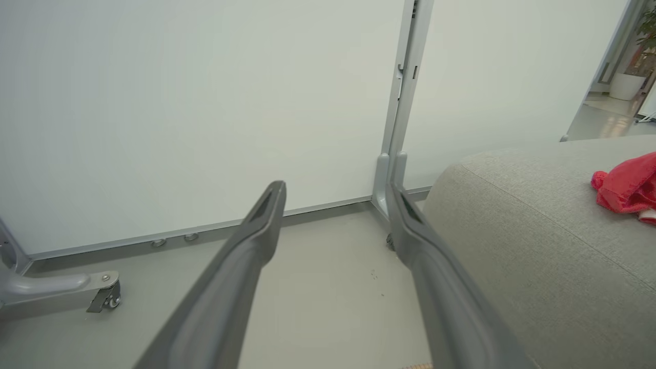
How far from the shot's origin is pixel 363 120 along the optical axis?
73.7 cm

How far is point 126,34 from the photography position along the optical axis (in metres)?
0.456

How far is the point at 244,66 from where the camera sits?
0.559 metres

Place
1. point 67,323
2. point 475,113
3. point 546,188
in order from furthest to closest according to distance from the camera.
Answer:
point 475,113
point 67,323
point 546,188

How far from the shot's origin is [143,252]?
73.3cm

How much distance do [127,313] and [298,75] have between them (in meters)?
0.704

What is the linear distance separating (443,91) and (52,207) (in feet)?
3.596

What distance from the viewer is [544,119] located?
1.021 m

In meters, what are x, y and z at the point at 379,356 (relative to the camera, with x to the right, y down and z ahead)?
(0.112, 0.349, 0.531)

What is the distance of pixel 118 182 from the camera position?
0.579 meters

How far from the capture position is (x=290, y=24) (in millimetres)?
548

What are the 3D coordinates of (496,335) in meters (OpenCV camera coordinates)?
(0.041, 0.034, 0.059)

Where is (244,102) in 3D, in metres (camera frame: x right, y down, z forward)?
(-0.202, -0.225, 0.597)

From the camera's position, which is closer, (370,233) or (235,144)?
(235,144)

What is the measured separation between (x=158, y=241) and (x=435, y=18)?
1.021 metres

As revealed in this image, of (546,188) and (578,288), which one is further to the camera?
(546,188)

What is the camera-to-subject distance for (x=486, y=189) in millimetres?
503

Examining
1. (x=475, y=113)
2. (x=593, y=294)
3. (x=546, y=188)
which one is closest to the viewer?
(x=593, y=294)

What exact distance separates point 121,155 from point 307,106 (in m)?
0.456

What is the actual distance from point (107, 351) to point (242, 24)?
0.747 metres

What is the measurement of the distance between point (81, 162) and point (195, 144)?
0.798 ft

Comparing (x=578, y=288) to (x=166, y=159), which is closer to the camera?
(x=578, y=288)

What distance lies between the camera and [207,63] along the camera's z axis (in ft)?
1.739
